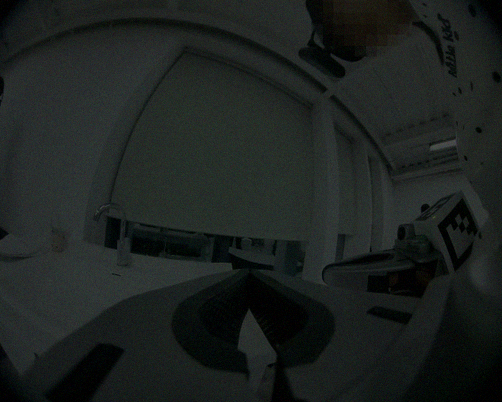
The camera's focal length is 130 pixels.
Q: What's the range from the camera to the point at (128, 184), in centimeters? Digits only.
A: 59.8
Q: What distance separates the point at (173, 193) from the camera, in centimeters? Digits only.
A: 71.0
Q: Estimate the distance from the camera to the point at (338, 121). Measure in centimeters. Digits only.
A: 152.6
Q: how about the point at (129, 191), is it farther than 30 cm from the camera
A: Yes.
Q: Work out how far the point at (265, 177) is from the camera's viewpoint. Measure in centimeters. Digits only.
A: 98.2
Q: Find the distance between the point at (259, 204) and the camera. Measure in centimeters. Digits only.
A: 94.0
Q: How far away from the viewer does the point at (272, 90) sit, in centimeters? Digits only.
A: 112.9
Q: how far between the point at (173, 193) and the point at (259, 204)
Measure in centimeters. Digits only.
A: 56.4
